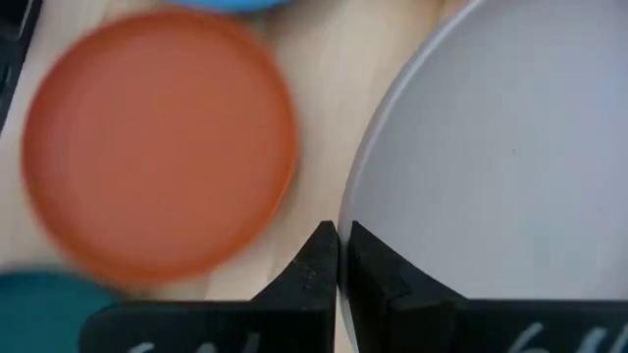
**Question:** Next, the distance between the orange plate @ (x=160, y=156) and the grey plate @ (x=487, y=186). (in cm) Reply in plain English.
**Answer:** The distance is about 22.4 cm.

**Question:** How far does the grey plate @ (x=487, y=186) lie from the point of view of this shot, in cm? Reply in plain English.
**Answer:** The depth is 12.6 cm.

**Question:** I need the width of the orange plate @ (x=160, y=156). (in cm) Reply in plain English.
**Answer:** I'd estimate 20.2 cm.

